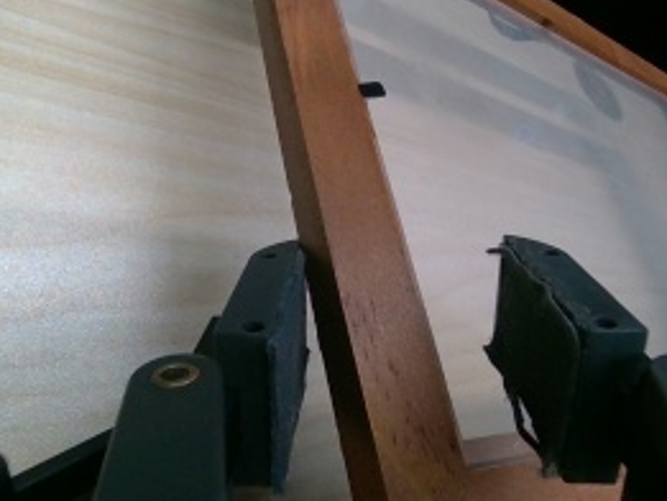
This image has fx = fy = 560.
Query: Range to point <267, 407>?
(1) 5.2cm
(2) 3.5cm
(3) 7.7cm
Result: (3) 7.7cm
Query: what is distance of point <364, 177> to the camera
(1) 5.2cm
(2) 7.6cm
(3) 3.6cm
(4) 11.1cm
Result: (4) 11.1cm
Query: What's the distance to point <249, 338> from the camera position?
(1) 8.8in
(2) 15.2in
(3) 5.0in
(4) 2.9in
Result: (4) 2.9in
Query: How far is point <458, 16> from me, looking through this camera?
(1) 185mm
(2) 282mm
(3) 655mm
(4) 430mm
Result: (2) 282mm
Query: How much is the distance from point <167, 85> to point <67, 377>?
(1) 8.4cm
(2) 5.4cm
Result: (1) 8.4cm
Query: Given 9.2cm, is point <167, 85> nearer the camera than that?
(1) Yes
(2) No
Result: (2) No
